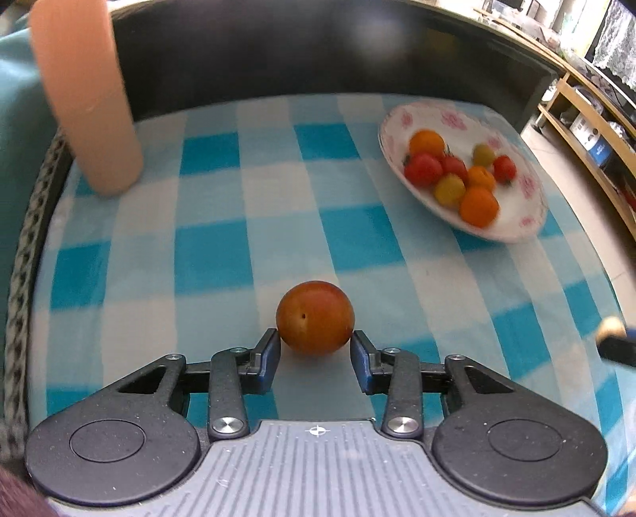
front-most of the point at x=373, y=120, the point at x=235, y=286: The point at x=235, y=286.
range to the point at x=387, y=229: 23.1 cm.
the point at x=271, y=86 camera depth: 28.0 cm.
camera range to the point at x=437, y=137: 24.3 cm.
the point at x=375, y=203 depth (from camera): 24.4 cm.
